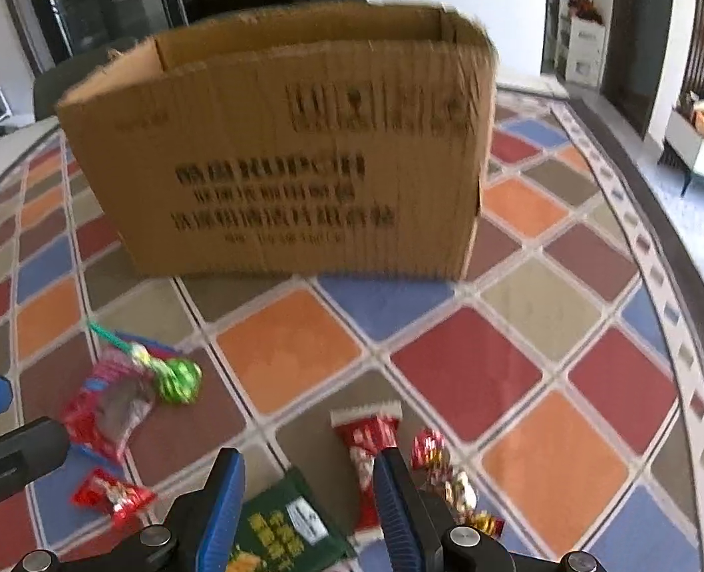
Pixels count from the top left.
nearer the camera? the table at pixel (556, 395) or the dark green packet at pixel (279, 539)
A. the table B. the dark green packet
B.
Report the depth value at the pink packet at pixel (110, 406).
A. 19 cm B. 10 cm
A.
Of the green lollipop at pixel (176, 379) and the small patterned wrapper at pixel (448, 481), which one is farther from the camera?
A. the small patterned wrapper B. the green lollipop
B.
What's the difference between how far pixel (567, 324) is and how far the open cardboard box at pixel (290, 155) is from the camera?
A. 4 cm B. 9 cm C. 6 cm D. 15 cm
A.
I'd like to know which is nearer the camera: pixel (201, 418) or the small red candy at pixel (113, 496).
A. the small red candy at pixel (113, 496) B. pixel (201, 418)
A.
